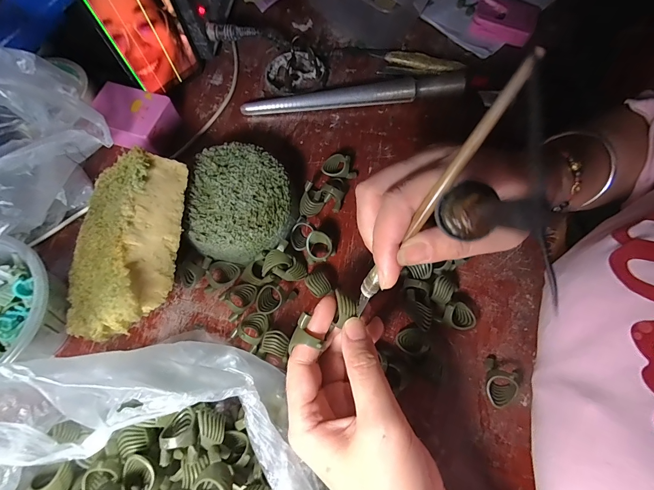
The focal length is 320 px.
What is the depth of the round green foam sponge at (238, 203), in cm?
29.4
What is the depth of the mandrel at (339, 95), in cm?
35.5
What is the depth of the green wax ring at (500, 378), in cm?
25.6
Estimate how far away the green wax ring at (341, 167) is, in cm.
32.5
